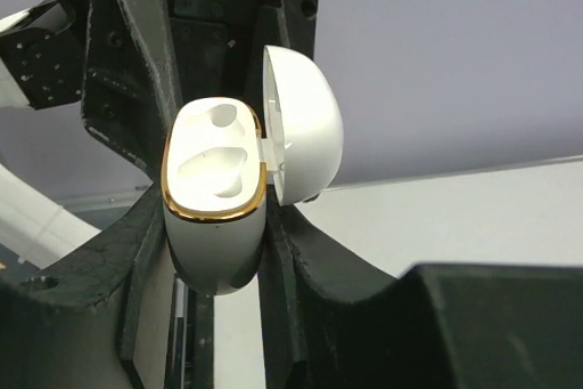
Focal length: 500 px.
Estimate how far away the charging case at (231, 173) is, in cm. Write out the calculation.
Physical size: about 5.4 cm
Opposite edges: (171, 248), (318, 68)
Size in the image = sqrt((318 - 171)^2 + (248 - 68)^2) = 232 px
Distance from the camera = focal length * physical size / size in the image = 500 * 5.4 / 232 = 11.6 cm
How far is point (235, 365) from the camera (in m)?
0.566
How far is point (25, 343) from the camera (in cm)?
4.1
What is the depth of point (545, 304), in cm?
3.3
